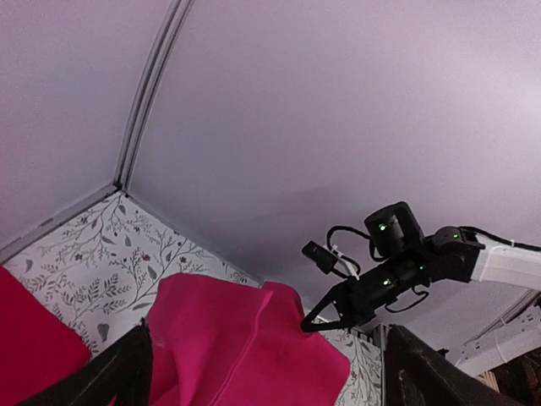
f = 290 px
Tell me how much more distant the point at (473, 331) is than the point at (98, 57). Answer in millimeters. 218 mm.
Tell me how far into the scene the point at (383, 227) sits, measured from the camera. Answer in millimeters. 371 mm.
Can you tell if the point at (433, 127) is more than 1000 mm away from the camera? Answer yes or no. No.
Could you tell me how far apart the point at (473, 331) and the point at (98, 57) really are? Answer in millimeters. 1031 mm.
